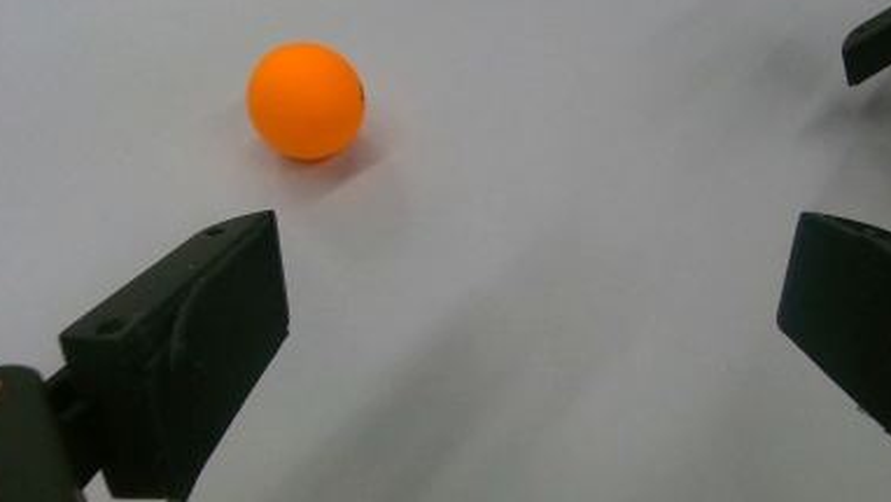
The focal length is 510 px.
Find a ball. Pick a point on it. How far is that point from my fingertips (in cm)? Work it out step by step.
Where the fingertips would meet: at (523, 231), depth: about 11.2 cm
Ball: at (309, 101), depth: about 16.7 cm
Ahead = object depth - fingertip depth = 16.7 - 11.2 = 5.5 cm
Right of the fingertips: about -6.6 cm
Down from the fingertips: about -4.2 cm
Straight-line distance = sqrt(ahead^2 + right^2 + down^2) = sqrt(5.5^2 + (-6.6)^2 + (-4.2)^2) = 9.6 cm
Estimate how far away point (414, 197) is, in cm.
18.8
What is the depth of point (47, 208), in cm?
16.8
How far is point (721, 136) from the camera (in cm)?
22.6
